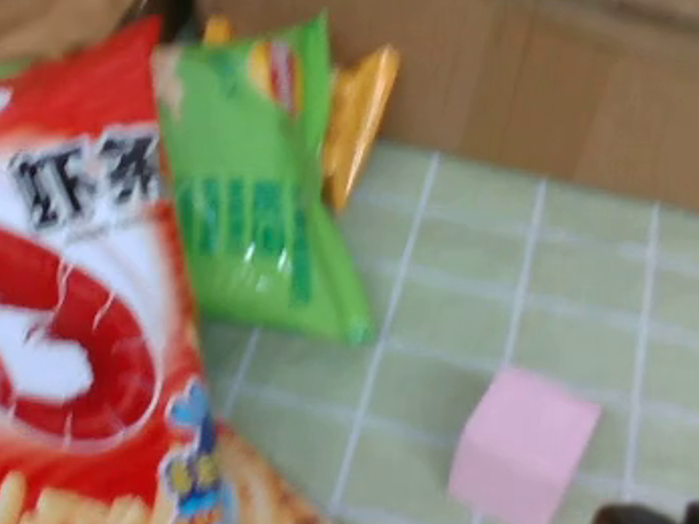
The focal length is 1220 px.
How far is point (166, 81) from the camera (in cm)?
47.1
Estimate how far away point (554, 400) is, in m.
0.428
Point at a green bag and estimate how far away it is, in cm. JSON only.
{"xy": [242, 103], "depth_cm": 47.7}
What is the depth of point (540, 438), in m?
0.416
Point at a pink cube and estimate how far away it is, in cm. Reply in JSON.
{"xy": [524, 440], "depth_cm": 41.6}
